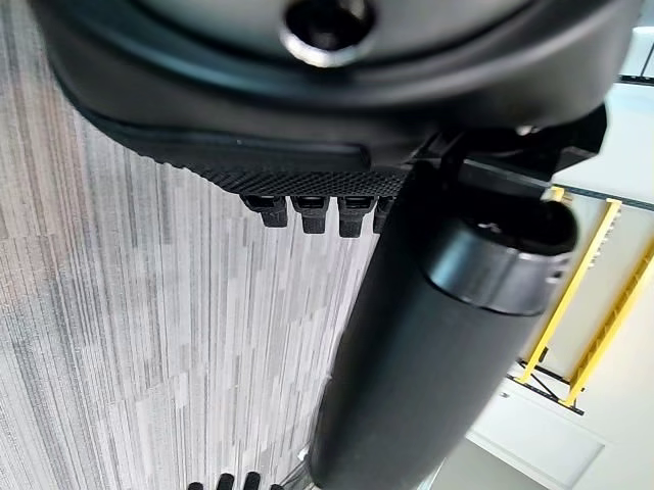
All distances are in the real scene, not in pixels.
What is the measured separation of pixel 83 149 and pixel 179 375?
63.2cm

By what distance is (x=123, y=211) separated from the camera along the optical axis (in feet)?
2.027

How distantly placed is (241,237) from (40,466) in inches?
26.40

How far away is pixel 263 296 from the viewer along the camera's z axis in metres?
1.067

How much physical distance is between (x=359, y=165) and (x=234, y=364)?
1.142 metres

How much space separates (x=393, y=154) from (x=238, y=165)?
3.4cm

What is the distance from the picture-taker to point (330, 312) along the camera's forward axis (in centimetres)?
153.4

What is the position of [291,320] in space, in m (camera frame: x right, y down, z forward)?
(-0.207, 0.251, 1.271)

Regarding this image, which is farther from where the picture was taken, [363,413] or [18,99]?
[18,99]

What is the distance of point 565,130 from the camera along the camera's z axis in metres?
0.063

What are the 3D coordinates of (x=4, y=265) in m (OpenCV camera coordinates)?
(-0.552, 0.010, 0.497)

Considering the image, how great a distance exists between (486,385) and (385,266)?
0.124ft

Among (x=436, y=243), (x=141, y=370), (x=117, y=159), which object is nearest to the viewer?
(x=436, y=243)

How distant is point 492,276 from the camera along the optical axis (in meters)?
0.061

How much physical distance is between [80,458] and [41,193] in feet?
2.092

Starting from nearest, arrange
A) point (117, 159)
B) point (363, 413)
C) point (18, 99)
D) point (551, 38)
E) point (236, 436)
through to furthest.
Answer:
point (551, 38)
point (363, 413)
point (18, 99)
point (117, 159)
point (236, 436)

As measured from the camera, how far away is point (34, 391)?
1.945 ft

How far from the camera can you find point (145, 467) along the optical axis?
90.6 centimetres

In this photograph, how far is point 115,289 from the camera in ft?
2.165

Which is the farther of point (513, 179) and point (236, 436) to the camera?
point (236, 436)

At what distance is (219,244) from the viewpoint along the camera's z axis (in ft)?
2.744

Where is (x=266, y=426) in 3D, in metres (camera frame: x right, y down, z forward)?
(-0.346, 0.761, 1.412)

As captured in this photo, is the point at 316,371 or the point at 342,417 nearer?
the point at 342,417
